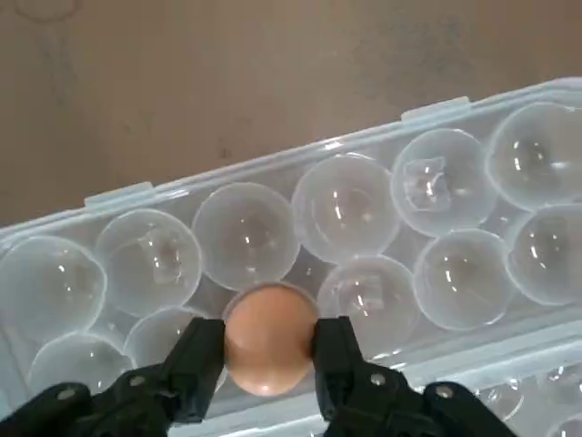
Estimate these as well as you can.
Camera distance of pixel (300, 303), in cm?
roughly 14.3 centimetres
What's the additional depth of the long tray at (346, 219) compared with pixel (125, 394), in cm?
roughly 7.9 centimetres
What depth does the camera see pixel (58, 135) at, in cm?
roughly 18.4 centimetres
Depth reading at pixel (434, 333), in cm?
roughly 17.2 centimetres
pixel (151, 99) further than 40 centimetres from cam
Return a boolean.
false
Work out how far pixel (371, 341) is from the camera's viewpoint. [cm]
roughly 17.4 centimetres
